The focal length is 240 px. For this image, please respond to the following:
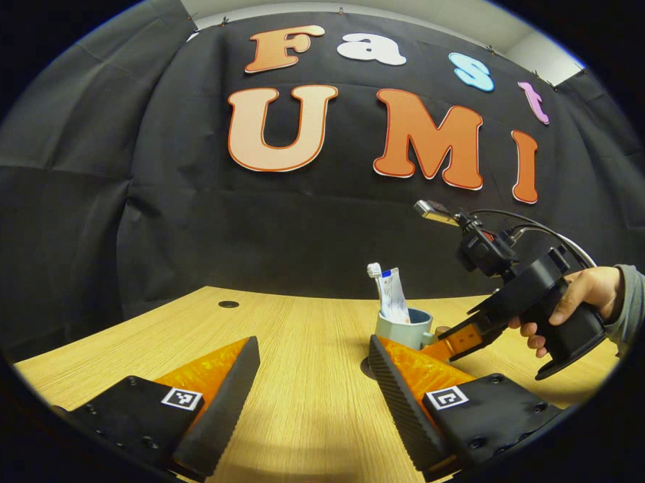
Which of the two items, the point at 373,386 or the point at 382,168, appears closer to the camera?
the point at 373,386

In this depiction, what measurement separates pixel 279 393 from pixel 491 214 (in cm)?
82.6

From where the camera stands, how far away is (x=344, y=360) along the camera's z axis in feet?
1.155

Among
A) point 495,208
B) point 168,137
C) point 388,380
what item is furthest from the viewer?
point 495,208

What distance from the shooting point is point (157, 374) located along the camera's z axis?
22.2 cm

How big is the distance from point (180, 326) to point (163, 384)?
1.392 feet

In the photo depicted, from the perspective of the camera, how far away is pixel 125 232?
492mm

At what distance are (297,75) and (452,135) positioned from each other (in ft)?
1.735

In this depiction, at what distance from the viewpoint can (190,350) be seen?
31.9 cm

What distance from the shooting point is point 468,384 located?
0.209 ft

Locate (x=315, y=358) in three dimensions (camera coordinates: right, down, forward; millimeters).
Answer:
(-10, 233, 356)

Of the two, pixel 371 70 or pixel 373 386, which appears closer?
pixel 373 386

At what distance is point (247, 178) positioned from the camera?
605 millimetres

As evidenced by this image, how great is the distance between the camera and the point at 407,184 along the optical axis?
0.613 metres

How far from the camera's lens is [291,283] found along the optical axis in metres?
0.670

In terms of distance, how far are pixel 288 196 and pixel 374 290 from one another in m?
0.407

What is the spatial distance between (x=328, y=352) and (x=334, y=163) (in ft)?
1.714

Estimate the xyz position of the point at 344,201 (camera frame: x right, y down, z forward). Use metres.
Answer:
(0.060, -0.126, 0.622)

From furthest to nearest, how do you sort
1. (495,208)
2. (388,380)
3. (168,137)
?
1. (495,208)
2. (168,137)
3. (388,380)

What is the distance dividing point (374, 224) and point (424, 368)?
56.5 centimetres

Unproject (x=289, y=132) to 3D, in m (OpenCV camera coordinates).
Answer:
(-0.089, -0.345, 0.573)

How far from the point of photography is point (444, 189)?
61.5cm

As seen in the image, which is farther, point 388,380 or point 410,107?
point 410,107
